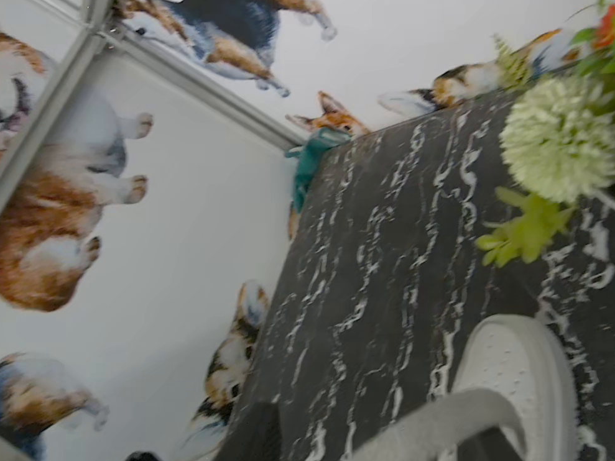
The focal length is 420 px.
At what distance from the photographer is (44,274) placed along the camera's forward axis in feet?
2.200

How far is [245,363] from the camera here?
81.6cm

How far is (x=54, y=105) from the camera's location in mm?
656

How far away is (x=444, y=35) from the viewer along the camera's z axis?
458mm

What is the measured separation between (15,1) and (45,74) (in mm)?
103

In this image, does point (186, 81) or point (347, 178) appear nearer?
point (347, 178)

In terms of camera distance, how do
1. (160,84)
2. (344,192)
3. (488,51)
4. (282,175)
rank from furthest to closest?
(282,175) > (160,84) > (344,192) > (488,51)

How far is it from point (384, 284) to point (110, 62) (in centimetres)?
55.7

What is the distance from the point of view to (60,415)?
0.681 metres

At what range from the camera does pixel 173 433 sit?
0.755 metres

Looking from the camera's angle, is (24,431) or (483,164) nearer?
(483,164)

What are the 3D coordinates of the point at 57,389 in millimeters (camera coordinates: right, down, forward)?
(-347, 205, 679)

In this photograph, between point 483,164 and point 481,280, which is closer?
point 481,280

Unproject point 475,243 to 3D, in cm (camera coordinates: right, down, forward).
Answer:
(17.7, 1.2, 41.9)

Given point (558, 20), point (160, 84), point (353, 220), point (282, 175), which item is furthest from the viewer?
point (282, 175)

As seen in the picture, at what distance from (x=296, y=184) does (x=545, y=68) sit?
19.61 inches

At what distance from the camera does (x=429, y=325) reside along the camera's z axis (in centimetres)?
43.4

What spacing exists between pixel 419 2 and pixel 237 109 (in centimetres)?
44.1

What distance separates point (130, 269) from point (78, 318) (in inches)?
3.56

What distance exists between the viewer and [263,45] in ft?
2.009

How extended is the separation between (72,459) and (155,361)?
0.150m

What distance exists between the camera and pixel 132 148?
72.5 centimetres

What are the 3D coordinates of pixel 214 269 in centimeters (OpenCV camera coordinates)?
(-16.0, 6.1, 79.1)
